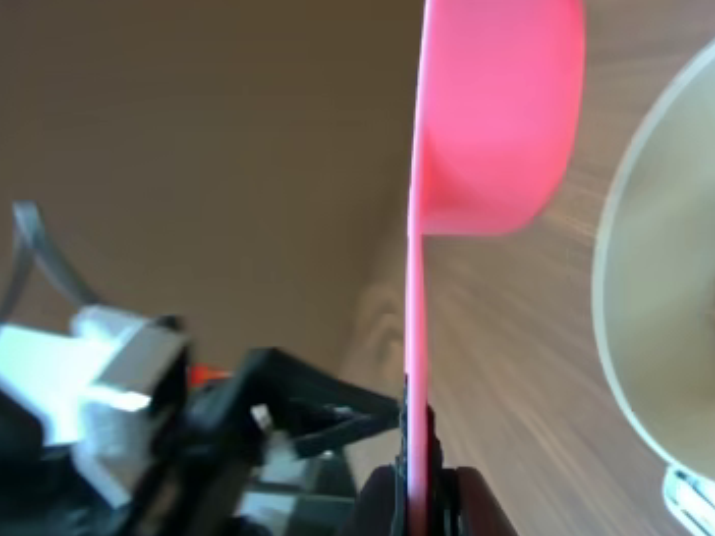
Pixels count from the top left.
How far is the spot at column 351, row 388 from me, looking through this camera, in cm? It's roughly 33.4 centimeters from the lens.
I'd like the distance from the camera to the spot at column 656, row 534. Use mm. 350 millimeters from the camera.
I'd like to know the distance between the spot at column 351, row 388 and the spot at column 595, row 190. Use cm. Close to 25.8 centimeters.
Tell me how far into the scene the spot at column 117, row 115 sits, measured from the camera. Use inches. Its depth is about 36.4 inches.
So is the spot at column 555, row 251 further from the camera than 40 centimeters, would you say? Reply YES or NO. YES
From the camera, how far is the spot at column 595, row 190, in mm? Roughly 476 millimeters from the viewpoint.
